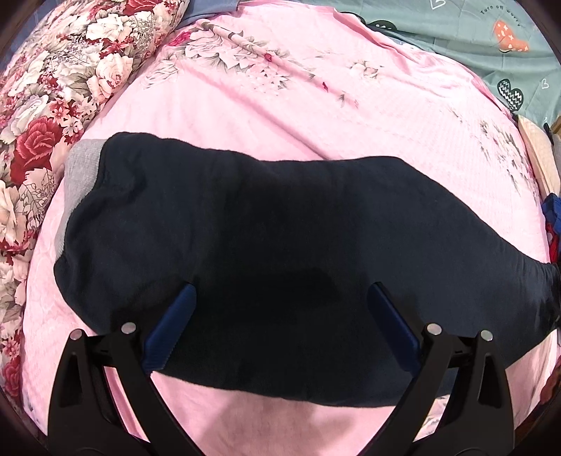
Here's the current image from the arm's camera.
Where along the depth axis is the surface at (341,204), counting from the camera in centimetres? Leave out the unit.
13.2
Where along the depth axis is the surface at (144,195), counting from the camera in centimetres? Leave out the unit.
11.3
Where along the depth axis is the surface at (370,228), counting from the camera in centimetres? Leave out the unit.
12.8
